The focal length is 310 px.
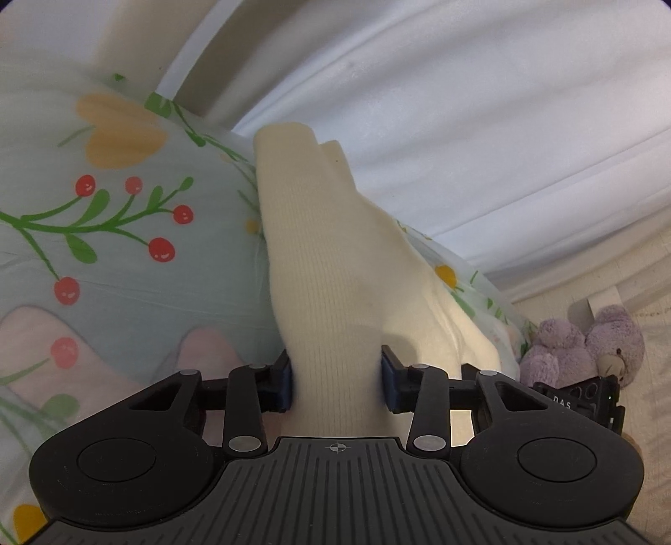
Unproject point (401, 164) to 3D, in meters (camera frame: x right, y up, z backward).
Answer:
(0.070, 0.122, -0.321)

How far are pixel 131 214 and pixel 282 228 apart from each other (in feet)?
0.254

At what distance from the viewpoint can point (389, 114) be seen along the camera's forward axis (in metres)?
0.254

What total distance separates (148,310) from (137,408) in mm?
59

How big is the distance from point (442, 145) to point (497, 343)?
28.3 cm

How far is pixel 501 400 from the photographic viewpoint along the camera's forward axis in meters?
0.073

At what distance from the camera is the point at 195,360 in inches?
4.91

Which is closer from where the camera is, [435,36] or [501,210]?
[435,36]

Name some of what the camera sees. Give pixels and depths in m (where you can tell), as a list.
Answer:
- floral tablecloth [125,251]: 0.118 m
- white curtain [482,125]: 0.266 m
- purple plush bear [587,348]: 0.481 m
- cream knit garment [318,251]

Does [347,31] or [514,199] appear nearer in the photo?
[347,31]

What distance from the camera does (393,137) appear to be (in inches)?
11.10

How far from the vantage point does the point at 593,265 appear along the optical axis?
0.573 meters

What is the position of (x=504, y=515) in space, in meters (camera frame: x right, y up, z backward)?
(0.030, -0.042, -0.037)

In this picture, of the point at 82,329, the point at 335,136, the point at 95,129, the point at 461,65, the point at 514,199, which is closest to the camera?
the point at 82,329

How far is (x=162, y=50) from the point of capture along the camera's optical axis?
0.145 m

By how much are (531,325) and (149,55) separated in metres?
0.786

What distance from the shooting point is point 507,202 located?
389 mm

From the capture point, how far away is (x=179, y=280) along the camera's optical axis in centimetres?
13.4
